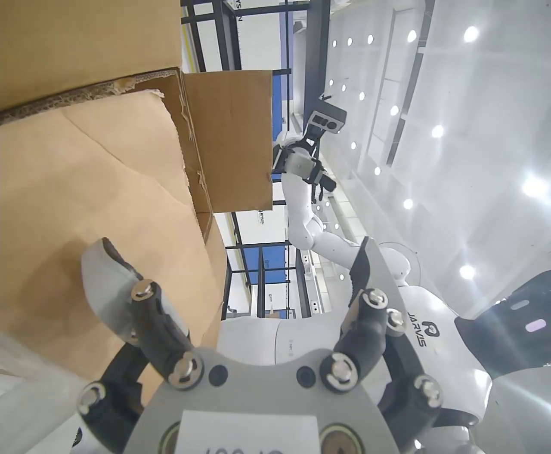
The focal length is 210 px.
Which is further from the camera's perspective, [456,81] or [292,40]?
[456,81]

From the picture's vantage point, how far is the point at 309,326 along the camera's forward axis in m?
0.54

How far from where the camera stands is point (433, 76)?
3.60 m

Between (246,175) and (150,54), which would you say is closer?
(150,54)

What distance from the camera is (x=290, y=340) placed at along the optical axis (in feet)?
1.70

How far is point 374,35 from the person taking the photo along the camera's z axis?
426.1cm

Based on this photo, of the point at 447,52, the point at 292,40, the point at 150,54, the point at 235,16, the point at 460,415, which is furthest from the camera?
the point at 447,52

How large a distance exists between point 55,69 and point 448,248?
18.314ft

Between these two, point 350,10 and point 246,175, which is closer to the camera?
point 246,175

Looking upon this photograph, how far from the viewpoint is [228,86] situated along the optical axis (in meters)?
0.29

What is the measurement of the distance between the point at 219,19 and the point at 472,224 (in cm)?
501.0

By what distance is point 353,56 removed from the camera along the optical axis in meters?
4.92

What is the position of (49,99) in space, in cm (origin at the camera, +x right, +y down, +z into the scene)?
(-10.6, -6.5, 9.1)

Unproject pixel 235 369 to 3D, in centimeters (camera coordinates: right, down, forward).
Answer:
(-0.8, 4.0, 5.9)

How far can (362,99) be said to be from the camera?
5.03 meters

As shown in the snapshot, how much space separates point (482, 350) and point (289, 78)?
9.602 feet

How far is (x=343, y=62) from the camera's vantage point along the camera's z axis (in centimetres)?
517.3

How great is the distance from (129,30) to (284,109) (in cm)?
305.1

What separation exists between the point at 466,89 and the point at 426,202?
7.029ft

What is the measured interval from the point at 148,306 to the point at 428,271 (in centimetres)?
586.3

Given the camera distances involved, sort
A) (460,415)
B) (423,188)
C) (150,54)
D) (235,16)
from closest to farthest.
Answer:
(150,54)
(460,415)
(235,16)
(423,188)

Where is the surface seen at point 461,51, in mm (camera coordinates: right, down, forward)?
(3361, -3041, 3048)

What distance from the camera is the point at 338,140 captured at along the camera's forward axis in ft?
19.65
